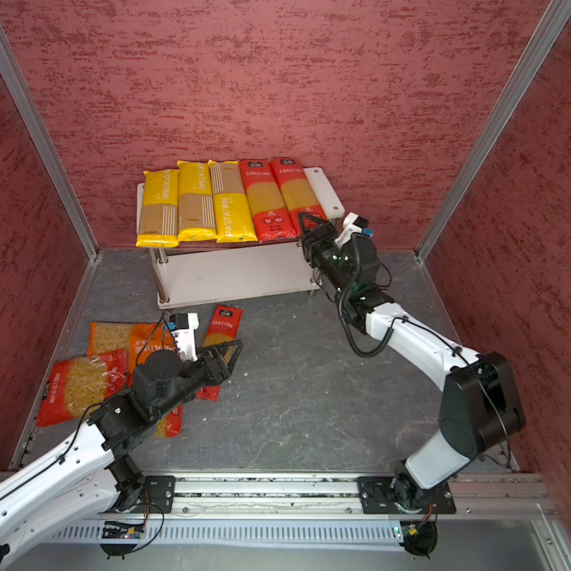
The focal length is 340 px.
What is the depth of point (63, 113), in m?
0.896
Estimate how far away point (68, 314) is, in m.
1.119
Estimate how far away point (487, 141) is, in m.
0.932
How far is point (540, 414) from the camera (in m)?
0.778
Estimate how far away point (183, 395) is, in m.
0.602
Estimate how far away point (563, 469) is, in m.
0.724
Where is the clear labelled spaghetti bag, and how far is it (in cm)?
(271, 217), 78.3 cm
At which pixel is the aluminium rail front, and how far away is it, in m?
(195, 496), 0.767 m
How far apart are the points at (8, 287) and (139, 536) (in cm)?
63.0
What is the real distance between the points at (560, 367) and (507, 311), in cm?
18.2
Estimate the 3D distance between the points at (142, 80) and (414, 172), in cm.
79.2
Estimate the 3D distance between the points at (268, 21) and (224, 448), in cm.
95.8
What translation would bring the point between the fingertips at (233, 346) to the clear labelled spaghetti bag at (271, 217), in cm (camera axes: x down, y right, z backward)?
-27.9, 8.5, -7.2
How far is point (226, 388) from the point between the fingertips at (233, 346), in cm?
25.1
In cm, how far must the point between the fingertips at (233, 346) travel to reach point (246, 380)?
25.7
